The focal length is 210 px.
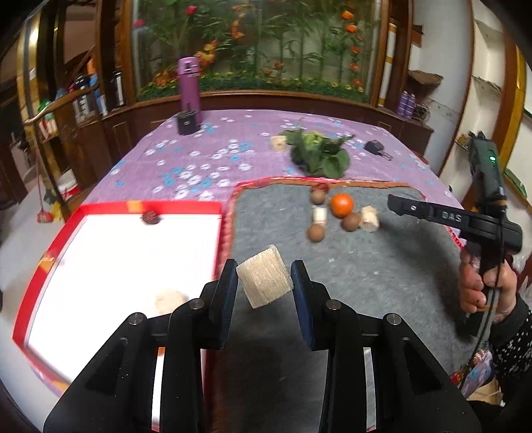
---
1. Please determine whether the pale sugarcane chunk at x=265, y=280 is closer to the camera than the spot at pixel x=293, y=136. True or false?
True.
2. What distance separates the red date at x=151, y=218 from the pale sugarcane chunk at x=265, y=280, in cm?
22.1
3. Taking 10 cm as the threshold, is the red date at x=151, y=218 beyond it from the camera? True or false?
True.
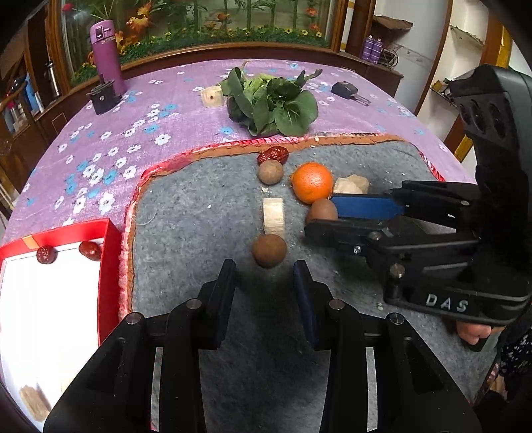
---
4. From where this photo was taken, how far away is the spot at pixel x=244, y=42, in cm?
88.8
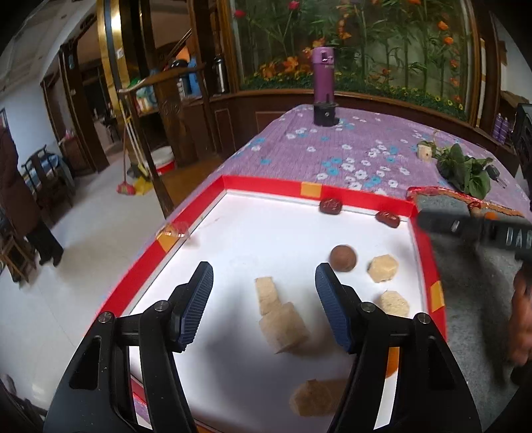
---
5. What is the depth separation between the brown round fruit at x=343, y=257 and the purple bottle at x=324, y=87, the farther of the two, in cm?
32.9
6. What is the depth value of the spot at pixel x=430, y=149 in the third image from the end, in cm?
128.5
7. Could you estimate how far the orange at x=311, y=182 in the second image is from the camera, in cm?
15.4
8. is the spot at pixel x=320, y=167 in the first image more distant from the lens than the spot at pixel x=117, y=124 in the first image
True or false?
False.
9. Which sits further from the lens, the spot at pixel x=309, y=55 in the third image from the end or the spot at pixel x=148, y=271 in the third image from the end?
spot at pixel x=309, y=55 in the third image from the end
